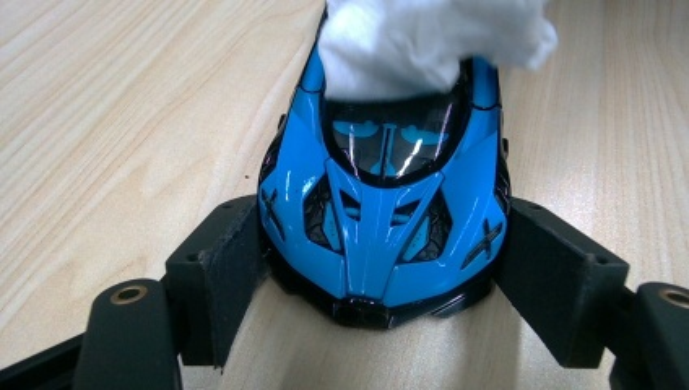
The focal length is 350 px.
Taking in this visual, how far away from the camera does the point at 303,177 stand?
8.6 centimetres

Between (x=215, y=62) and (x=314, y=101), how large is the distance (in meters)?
0.083

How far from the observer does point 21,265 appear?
0.113m

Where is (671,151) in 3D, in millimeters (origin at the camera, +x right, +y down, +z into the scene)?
(113, -15, 121)

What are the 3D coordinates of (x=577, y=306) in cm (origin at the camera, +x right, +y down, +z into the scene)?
(4.2, 2.0, 6.3)

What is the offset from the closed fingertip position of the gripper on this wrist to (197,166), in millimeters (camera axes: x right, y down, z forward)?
(-63, -18, 15)

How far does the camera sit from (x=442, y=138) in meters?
0.089

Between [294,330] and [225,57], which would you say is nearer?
[294,330]

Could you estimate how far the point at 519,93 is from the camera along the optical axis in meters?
0.138

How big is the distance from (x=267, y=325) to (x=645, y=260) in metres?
0.113

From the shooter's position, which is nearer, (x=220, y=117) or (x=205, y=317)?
(x=205, y=317)

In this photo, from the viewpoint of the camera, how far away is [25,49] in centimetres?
16.6

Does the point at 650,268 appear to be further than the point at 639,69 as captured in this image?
No

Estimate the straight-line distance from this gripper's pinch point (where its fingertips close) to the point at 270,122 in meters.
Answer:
0.057

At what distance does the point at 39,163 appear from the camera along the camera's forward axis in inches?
5.24

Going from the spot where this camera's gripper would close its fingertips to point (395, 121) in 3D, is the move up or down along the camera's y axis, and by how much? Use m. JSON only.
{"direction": "up", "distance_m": 0.027}

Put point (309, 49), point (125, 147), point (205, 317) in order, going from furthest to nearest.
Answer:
point (309, 49), point (125, 147), point (205, 317)

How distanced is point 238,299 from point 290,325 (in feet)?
0.097

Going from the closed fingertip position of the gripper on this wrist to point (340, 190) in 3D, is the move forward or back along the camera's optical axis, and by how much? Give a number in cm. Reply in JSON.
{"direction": "back", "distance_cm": 2.9}

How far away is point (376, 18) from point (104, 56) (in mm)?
143

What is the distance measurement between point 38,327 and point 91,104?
0.089m

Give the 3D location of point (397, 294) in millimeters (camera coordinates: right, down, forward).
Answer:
(12, 22, 78)

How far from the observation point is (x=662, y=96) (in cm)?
13.3

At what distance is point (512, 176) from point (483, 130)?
0.039 m

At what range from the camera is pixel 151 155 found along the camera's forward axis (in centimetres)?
13.2

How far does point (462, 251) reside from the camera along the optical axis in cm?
7.8

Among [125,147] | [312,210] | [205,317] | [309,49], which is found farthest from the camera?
[309,49]
